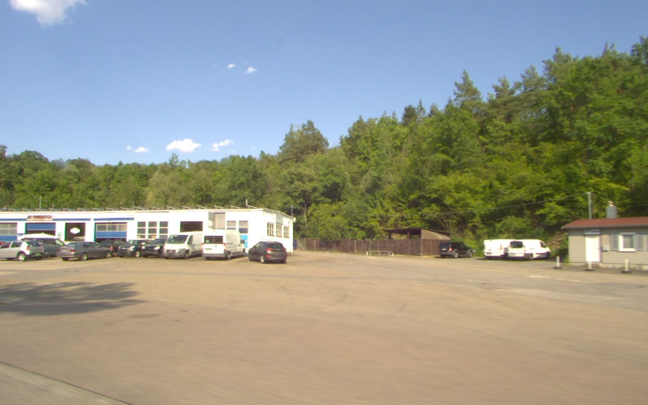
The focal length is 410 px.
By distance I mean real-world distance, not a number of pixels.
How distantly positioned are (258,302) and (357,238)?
50919 millimetres

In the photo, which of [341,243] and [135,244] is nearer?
[135,244]

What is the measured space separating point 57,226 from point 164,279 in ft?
101

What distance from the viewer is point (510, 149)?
52.9m

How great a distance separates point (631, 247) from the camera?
99.7ft

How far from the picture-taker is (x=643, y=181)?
121 ft

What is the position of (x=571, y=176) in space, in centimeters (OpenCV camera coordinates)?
(2532, -255, 4246)

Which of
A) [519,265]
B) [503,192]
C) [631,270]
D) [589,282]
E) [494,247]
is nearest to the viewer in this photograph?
[589,282]

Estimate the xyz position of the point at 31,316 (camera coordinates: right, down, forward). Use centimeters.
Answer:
(-567, 212, 773)

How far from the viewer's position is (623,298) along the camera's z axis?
53.3 feet

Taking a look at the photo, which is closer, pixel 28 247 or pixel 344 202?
pixel 28 247

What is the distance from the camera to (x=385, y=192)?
61.4 meters

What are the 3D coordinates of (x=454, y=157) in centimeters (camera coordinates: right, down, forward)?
(1955, -652, 6204)

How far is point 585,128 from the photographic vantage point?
38982 mm

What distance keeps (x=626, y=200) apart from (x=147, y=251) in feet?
141

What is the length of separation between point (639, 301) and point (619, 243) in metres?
18.5

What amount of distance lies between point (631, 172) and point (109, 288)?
4818cm

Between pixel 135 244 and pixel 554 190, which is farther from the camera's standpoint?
pixel 554 190

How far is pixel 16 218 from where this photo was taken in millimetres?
42845

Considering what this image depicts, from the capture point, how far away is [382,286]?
56.9 feet

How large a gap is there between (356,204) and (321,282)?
166 ft

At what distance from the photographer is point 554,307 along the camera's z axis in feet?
42.3

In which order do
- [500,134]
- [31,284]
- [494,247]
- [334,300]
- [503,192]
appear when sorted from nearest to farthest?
[334,300] < [31,284] < [494,247] < [503,192] < [500,134]
